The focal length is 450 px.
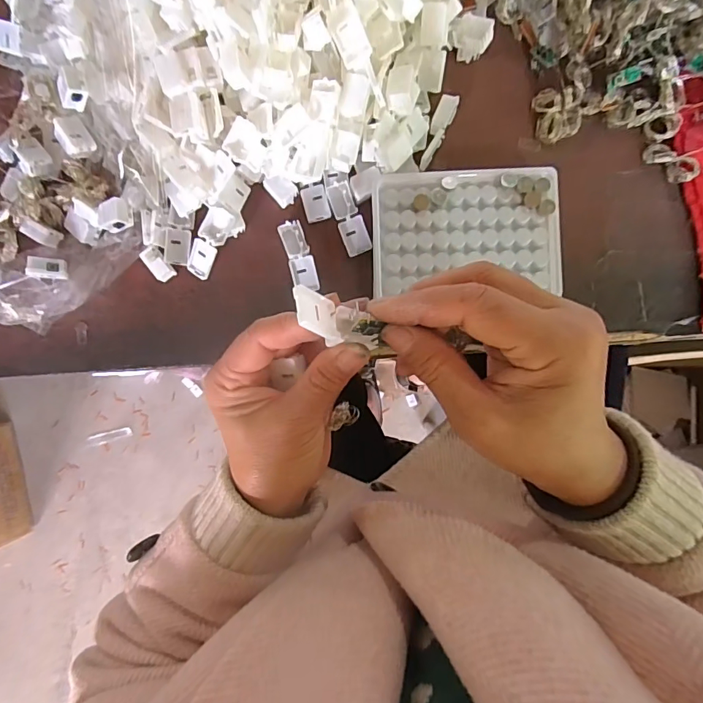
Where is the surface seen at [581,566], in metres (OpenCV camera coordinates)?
(0.110, 0.105, 0.227)

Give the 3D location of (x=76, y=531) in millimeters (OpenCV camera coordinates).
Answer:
(-663, 432, 1017)

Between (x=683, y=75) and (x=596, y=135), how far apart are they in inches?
2.58

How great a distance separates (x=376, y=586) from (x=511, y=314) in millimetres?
160

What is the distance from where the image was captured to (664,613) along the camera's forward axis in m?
0.196

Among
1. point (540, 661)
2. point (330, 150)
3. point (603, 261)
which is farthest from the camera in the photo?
point (603, 261)

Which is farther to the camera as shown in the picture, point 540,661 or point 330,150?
point 330,150

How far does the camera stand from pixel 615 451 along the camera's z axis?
22.8 centimetres

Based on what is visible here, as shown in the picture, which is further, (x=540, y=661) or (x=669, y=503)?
(x=669, y=503)

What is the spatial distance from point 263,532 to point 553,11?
0.430 m

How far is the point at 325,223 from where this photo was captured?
0.366 meters

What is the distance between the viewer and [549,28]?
37.8cm

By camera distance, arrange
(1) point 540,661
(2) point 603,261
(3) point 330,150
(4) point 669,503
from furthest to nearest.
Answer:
(2) point 603,261 → (3) point 330,150 → (4) point 669,503 → (1) point 540,661

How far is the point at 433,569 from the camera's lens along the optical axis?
217mm

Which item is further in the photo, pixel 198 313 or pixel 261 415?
pixel 198 313

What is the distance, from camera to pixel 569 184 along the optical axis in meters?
0.376

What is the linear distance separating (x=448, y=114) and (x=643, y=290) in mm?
202

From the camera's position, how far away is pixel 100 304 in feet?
1.152

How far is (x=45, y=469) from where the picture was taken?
1.025 metres

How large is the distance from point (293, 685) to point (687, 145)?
0.452m

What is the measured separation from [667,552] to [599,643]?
0.275ft

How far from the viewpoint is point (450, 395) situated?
208 mm

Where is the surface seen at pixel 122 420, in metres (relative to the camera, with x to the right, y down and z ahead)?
(-0.552, 0.167, 1.036)
